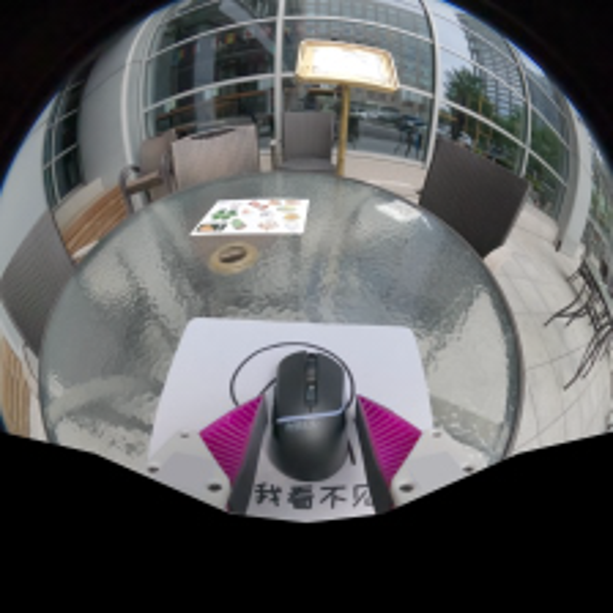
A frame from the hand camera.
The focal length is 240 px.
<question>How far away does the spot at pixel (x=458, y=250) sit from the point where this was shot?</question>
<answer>0.383 meters.</answer>
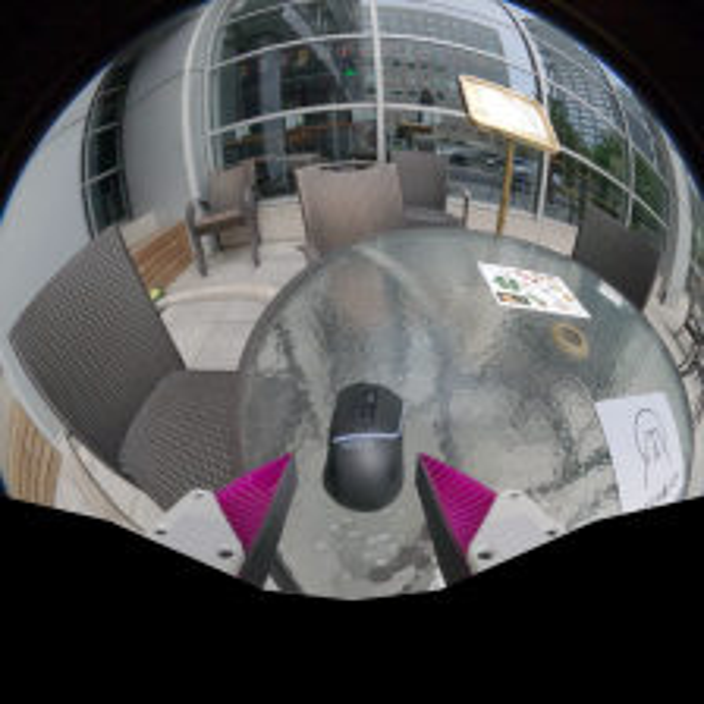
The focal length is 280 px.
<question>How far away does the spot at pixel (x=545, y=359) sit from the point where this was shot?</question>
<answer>0.294 meters.</answer>
